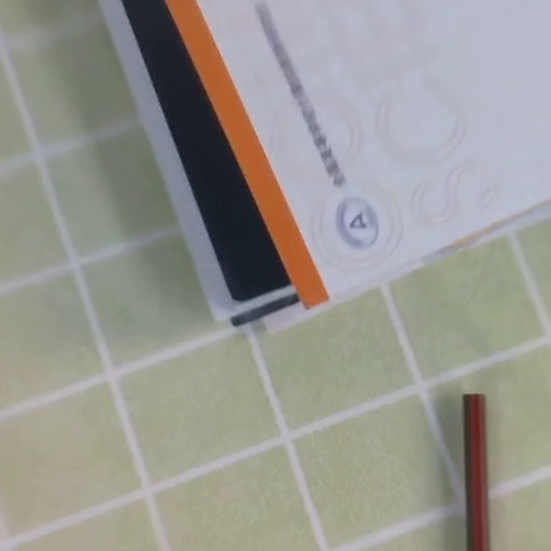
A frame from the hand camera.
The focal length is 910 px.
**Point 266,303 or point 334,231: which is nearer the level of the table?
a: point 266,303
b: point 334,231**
a: point 266,303

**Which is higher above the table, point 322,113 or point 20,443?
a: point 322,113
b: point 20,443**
a: point 322,113

